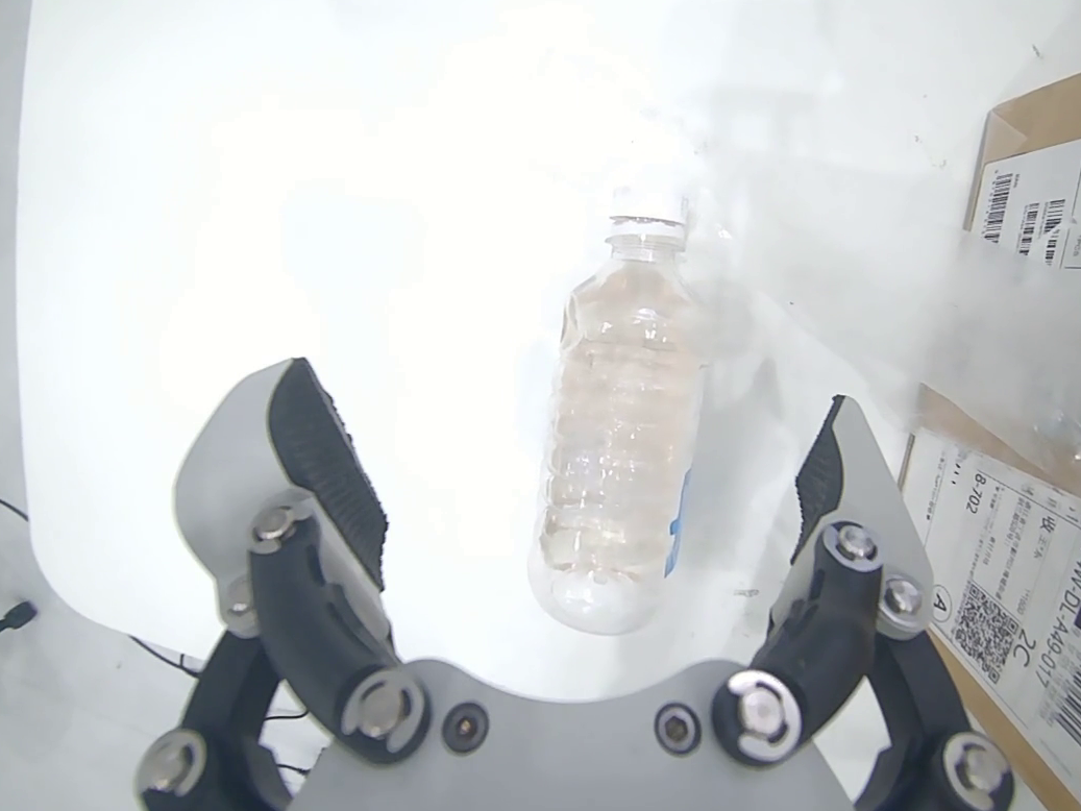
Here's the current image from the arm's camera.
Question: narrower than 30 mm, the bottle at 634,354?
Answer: No

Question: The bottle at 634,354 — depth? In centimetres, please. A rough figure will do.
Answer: 18 cm

